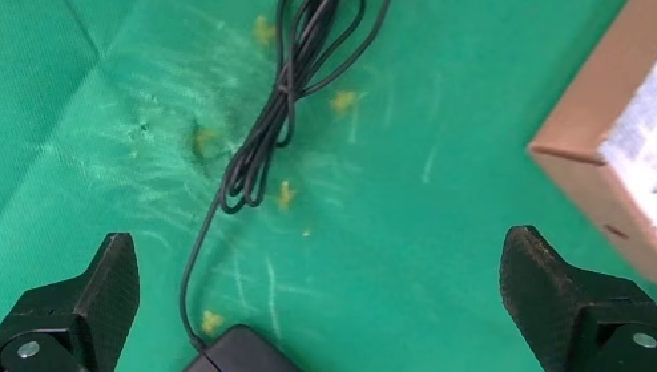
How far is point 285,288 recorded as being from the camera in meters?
0.31

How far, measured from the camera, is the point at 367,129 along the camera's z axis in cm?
31.4

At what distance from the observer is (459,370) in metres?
0.39

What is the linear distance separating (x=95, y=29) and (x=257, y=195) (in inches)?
4.20

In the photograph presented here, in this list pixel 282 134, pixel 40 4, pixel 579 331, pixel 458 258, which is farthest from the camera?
pixel 458 258

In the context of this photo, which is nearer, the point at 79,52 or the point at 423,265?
the point at 79,52

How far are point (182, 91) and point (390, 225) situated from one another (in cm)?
14.3

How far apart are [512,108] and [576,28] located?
6.4 cm

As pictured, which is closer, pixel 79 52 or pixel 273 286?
pixel 79 52

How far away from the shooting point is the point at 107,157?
250 mm

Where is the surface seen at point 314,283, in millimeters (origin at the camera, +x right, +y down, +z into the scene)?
(-8, 54, 321)

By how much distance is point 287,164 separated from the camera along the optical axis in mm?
296

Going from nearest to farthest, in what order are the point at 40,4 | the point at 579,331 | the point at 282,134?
the point at 579,331
the point at 40,4
the point at 282,134

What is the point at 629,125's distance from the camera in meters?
0.41

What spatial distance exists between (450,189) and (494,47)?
0.08m

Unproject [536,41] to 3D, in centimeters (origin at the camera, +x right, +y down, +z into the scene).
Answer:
(12.1, -8.4, 35.6)

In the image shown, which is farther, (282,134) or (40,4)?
(282,134)

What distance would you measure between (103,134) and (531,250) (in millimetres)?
185

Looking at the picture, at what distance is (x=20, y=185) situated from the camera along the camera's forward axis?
235 millimetres

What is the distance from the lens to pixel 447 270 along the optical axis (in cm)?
36.6

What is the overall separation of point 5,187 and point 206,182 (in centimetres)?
8.8

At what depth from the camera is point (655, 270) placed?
43.3 cm

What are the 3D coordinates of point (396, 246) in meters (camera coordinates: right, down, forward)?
(0.039, 0.036, 0.342)
